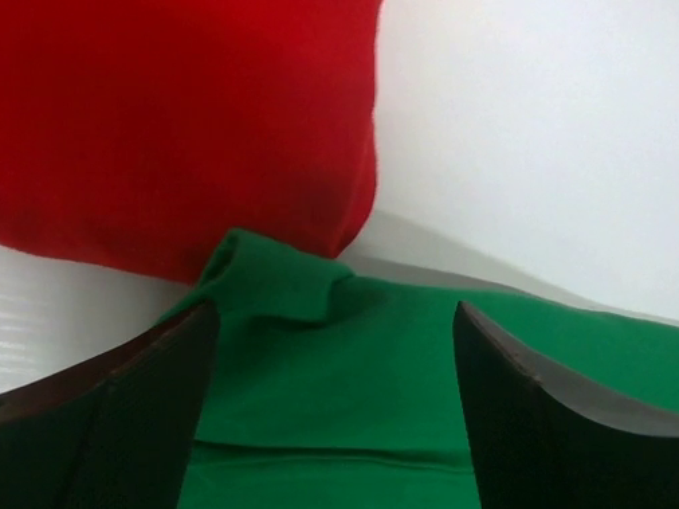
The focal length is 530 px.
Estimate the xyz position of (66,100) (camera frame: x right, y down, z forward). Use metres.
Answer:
(-0.064, -0.036, 0.124)

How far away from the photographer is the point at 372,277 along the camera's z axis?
0.195m

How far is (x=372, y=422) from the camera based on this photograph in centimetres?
21.0

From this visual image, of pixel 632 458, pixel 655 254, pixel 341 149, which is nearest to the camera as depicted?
pixel 632 458

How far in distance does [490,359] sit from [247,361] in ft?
0.307

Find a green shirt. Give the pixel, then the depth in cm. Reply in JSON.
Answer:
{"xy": [326, 462], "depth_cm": 21.4}

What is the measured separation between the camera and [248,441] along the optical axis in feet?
0.635

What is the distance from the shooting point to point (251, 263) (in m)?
0.155

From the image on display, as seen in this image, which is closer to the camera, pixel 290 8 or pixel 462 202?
pixel 290 8

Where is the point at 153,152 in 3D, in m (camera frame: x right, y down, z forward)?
(-0.047, -0.026, 0.135)

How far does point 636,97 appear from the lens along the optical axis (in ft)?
0.859

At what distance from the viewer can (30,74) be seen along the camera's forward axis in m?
0.120

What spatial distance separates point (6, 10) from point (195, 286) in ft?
0.269

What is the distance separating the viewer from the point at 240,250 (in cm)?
15.2

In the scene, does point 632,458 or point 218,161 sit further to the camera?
point 218,161

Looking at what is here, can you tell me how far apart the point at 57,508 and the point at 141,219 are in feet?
0.271

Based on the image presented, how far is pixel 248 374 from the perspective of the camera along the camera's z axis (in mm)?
181

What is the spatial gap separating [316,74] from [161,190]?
54 millimetres

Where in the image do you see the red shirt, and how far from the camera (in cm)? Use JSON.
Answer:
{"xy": [152, 73], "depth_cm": 13.1}
